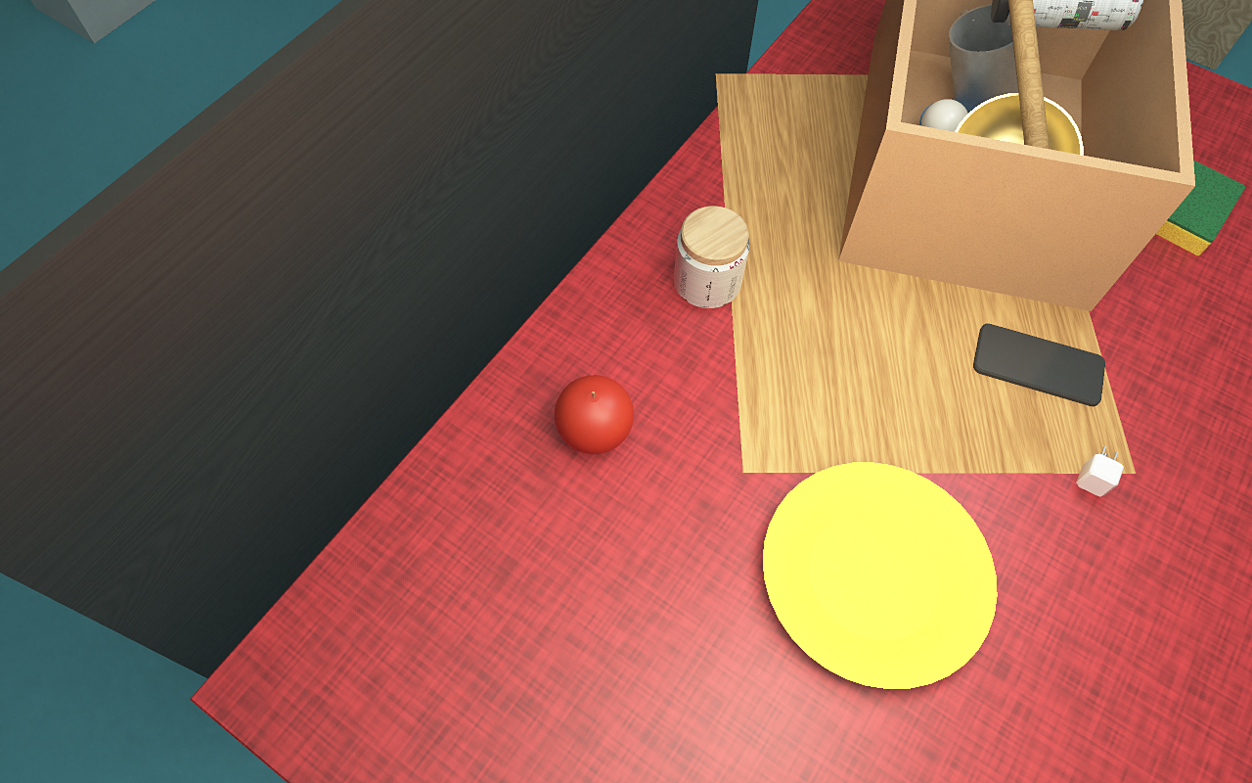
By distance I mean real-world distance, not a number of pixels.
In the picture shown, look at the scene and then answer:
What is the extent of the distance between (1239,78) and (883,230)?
2196 millimetres

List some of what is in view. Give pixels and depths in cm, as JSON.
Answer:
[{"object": "sponge", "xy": [1202, 210], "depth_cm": 111.3}, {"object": "phone", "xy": [1040, 364], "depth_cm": 103.4}]

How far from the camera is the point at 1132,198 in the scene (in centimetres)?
91.8

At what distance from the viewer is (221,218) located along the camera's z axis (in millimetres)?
824

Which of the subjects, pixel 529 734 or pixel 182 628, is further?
pixel 182 628

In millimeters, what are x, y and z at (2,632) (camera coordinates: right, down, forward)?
(-1223, 473, 1791)

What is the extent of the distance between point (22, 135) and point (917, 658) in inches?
101.95

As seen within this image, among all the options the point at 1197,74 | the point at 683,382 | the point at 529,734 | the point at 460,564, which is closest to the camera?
the point at 529,734

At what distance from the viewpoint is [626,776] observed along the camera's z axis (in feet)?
2.729

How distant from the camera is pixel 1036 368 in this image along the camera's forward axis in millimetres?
1032

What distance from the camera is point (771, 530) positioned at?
92.3 cm

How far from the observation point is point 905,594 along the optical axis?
91.1cm

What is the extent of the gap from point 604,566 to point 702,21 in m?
0.978

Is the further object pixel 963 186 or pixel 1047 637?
pixel 963 186

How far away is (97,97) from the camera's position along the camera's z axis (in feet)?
8.116

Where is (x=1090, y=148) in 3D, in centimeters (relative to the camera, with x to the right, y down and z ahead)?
(59.1, -31.0, 116.4)

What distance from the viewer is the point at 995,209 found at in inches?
38.41

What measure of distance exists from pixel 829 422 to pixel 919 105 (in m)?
0.507
